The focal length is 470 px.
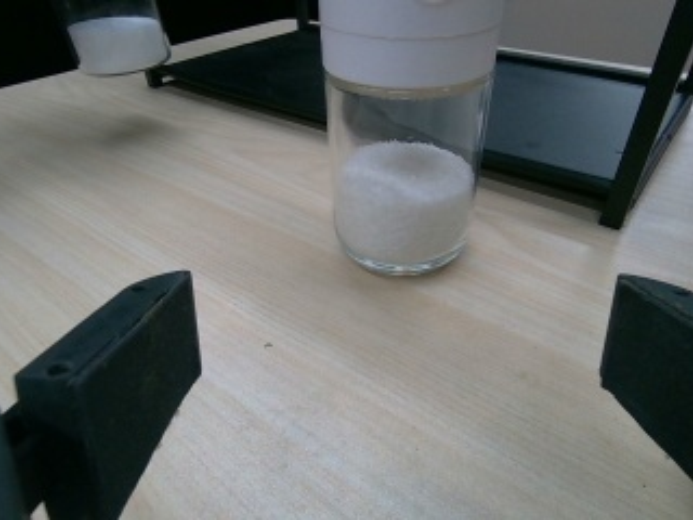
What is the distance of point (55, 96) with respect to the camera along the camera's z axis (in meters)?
0.410

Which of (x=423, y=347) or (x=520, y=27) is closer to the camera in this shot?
(x=423, y=347)

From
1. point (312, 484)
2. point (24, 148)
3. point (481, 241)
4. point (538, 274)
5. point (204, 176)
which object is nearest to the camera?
point (312, 484)

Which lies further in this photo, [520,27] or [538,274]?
[520,27]

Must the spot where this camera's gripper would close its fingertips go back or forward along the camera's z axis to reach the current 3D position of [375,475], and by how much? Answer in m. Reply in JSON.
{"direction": "forward", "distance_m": 0.020}

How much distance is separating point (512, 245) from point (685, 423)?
0.148m

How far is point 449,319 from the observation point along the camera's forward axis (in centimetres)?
18.0

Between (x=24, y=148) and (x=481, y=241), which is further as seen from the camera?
(x=24, y=148)

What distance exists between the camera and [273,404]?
152mm

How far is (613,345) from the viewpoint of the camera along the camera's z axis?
3.58 inches

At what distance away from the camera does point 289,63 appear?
432mm

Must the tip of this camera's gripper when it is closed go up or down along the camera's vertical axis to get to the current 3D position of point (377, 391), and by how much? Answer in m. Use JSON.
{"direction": "down", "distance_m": 0.037}

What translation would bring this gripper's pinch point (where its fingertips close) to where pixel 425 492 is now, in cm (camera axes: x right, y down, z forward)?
(1.1, 5.7, 1.6)

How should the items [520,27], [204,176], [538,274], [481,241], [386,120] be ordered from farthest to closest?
[520,27], [204,176], [481,241], [538,274], [386,120]

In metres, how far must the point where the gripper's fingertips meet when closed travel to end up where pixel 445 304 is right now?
0.081

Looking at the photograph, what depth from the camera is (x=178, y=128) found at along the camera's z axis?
0.340 metres

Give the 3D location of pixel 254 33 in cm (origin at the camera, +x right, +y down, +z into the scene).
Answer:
(-11.4, -28.2, 58.7)

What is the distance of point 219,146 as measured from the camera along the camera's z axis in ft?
1.034

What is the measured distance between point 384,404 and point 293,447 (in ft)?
0.103

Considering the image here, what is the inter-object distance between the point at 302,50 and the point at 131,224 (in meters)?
0.303

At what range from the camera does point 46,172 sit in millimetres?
290

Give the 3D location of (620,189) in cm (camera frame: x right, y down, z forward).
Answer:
(12.6, -3.2, 21.3)

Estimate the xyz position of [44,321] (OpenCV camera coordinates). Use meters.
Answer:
(-0.119, 0.024, 0.186)

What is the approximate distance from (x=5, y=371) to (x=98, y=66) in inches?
8.28

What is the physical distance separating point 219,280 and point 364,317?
0.216 feet

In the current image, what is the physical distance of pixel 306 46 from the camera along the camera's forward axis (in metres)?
0.477

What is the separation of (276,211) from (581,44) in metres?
1.506
